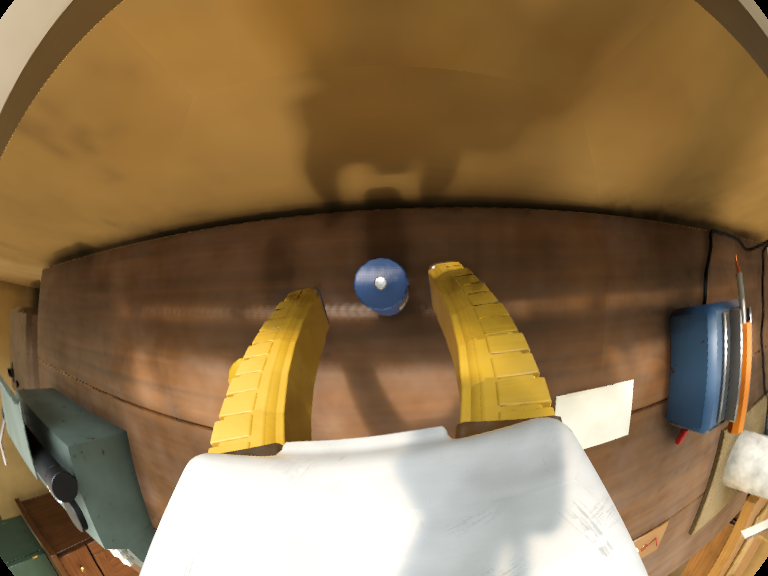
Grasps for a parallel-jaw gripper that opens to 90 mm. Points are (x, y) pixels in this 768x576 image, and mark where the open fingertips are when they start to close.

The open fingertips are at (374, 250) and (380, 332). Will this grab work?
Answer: Yes

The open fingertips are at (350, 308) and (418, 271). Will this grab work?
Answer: Yes

